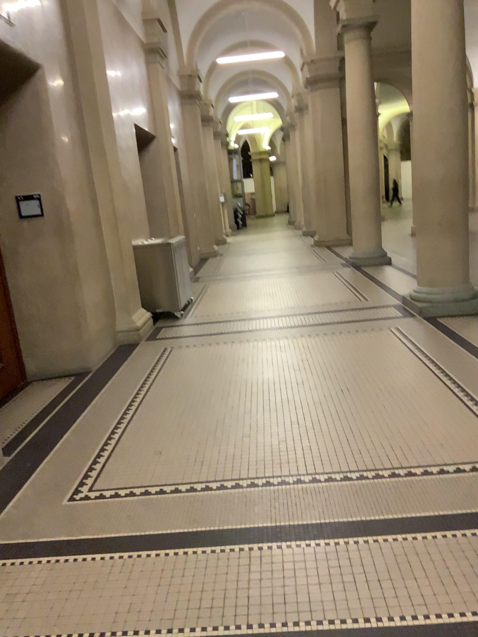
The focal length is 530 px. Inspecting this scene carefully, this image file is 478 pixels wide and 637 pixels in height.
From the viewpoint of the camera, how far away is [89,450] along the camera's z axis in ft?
10.5

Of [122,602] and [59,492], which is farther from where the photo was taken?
[59,492]

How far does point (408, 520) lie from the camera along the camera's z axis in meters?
2.24

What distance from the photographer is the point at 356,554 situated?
2.07m

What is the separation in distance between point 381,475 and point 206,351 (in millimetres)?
2601

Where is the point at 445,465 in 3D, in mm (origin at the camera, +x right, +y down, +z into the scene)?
(1030, 763, 2617)

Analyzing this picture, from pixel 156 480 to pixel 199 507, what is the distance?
372 millimetres

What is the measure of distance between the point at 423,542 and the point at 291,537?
1.73 ft

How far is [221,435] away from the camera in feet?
10.5

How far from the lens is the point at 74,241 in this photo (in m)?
4.94

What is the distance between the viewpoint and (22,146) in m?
4.56

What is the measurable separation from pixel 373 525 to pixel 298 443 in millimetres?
818

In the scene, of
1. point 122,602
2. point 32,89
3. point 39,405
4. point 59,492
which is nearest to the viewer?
point 122,602

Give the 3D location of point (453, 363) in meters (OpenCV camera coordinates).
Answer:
(1.62, 0.39, 3.97)

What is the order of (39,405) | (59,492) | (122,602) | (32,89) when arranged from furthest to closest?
1. (32,89)
2. (39,405)
3. (59,492)
4. (122,602)

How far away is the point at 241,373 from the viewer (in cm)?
426

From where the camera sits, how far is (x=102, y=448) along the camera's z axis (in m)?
3.22

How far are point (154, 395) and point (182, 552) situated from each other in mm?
1872

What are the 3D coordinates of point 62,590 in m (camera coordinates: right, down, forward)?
(-0.69, 1.09, 2.06)

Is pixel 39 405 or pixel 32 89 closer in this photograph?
pixel 39 405

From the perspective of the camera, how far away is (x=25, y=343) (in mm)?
4863

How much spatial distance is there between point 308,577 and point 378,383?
1987mm
